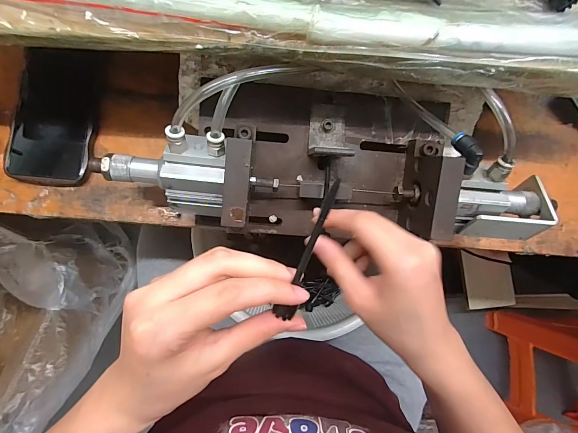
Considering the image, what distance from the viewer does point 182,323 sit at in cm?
15.1

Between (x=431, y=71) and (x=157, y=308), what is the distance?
252 millimetres

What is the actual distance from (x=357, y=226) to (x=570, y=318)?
4.042 feet

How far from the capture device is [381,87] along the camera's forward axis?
32.9cm

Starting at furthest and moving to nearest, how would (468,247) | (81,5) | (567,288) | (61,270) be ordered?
1. (567,288)
2. (61,270)
3. (468,247)
4. (81,5)

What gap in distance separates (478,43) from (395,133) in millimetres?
106

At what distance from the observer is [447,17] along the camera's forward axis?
231mm

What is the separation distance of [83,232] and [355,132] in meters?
0.70

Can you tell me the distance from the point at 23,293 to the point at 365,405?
0.64m

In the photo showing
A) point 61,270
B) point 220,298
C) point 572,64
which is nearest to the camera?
point 220,298

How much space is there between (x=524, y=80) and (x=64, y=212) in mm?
442

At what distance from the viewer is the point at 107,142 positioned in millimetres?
344

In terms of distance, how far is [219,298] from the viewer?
157mm

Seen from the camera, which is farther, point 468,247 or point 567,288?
point 567,288

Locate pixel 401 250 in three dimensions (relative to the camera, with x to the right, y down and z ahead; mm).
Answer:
(73, 23, 208)

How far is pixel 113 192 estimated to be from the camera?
1.115 feet

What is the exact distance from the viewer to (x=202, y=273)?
16.6cm

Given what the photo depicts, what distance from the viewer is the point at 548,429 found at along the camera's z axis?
0.67 meters

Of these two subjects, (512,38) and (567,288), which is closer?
(512,38)

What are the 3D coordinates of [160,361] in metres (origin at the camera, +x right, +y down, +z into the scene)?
(-0.062, 0.070, 0.154)

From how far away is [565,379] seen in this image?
1.11 metres

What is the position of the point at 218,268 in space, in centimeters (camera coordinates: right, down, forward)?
(-3.7, 2.7, 16.8)
